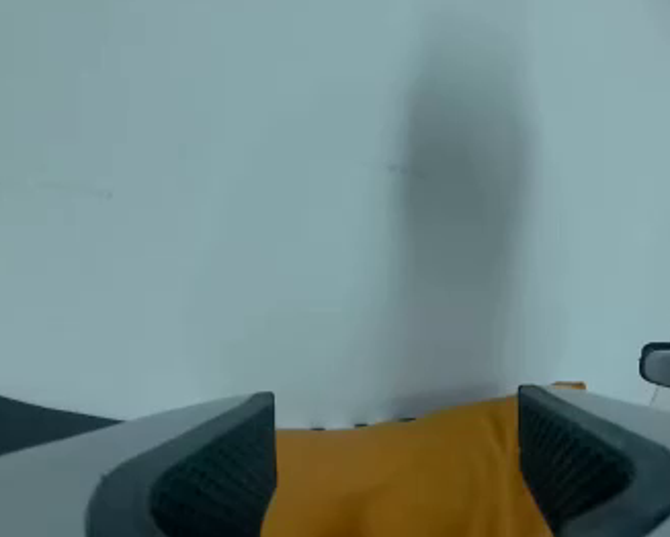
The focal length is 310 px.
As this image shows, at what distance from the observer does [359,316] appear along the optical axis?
0.411 metres

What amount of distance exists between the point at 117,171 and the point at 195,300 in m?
0.173

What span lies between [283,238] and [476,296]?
0.296 m

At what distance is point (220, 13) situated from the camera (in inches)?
11.74

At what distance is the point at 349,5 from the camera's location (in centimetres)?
31.9

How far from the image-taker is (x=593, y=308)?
0.503m

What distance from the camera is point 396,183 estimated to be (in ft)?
1.254

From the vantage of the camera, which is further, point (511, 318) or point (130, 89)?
point (511, 318)

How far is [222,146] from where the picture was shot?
337 mm

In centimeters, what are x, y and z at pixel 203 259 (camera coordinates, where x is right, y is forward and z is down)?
(-15.3, 36.0, -0.9)

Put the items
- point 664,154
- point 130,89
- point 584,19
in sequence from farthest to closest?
point 664,154
point 584,19
point 130,89

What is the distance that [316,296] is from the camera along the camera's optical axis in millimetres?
394

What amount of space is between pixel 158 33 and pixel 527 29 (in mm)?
546

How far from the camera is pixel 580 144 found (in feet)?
1.385

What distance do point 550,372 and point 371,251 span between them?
458 millimetres

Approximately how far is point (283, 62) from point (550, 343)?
0.639 m

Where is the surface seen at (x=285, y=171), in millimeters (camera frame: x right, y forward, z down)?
(-60, 355, -113)

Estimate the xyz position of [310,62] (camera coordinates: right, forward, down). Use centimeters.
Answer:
(-3.9, 33.1, -24.6)

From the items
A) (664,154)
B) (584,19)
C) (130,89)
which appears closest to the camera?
(130,89)

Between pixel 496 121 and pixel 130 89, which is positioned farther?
pixel 496 121

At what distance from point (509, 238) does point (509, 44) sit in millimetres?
322

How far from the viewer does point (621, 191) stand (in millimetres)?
463

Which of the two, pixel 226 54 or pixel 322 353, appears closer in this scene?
pixel 226 54
